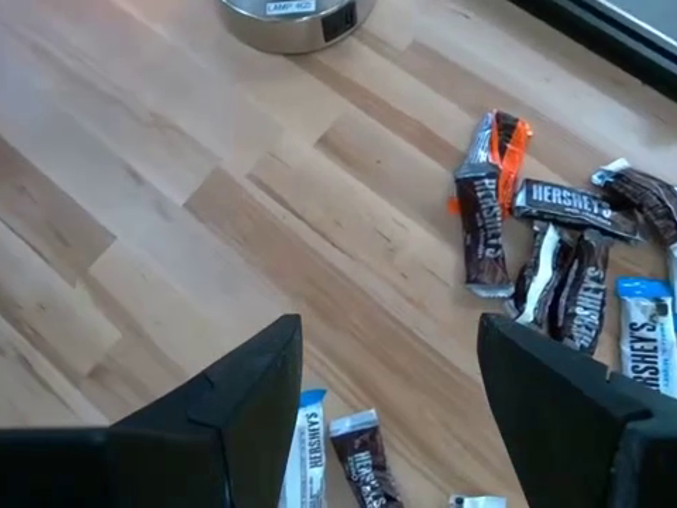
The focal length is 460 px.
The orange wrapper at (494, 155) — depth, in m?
Approx. 0.301 m.
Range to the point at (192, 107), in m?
Approx. 0.342 m.
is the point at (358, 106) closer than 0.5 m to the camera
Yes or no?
Yes.
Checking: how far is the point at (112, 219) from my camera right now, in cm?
Approx. 32.5 cm.
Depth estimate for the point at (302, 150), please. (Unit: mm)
Approx. 328 mm.
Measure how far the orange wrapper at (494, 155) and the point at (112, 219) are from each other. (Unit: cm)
Approx. 26.6 cm.
